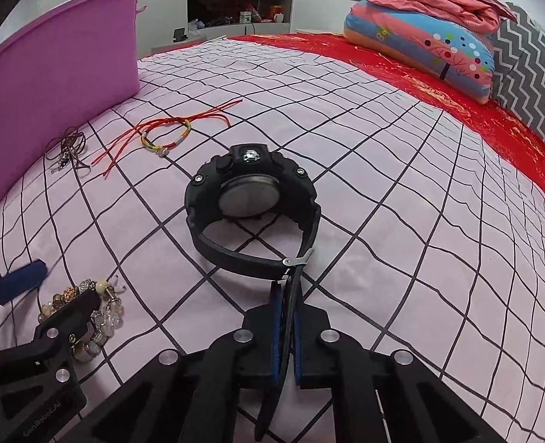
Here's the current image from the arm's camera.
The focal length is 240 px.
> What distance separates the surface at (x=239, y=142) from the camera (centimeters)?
19.0
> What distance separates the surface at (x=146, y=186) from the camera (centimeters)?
15.7
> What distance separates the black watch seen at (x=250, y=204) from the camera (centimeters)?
12.9
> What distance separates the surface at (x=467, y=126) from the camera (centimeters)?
32.1
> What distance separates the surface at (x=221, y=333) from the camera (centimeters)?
10.2
